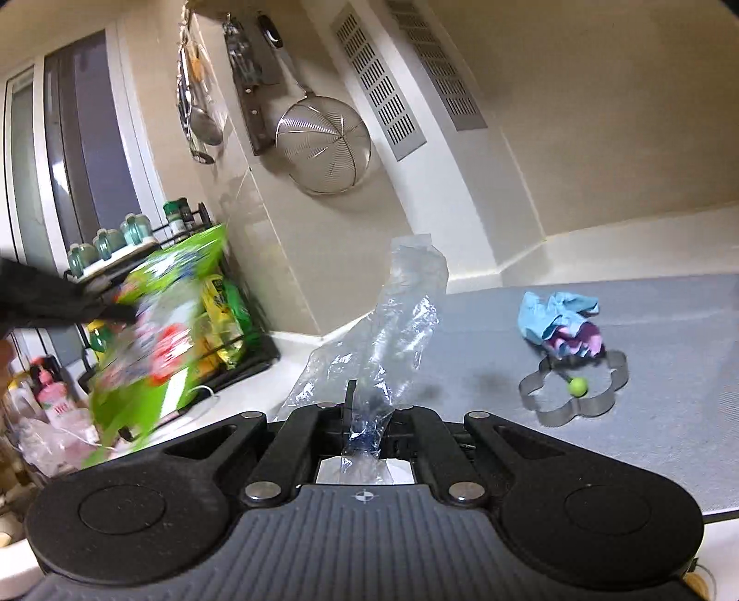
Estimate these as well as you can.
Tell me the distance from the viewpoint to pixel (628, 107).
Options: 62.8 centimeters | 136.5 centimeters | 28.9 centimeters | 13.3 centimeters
28.9 centimeters

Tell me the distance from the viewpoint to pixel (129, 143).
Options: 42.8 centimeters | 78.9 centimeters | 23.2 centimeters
78.9 centimeters

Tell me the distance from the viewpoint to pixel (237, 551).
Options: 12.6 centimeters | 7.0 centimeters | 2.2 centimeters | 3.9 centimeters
3.9 centimeters

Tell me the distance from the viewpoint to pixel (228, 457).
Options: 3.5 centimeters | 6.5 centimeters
6.5 centimeters

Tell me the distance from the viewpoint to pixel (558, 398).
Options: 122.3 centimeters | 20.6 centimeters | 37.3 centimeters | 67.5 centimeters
20.6 centimeters

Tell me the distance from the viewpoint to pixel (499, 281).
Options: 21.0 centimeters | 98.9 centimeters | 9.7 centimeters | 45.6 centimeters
45.6 centimeters

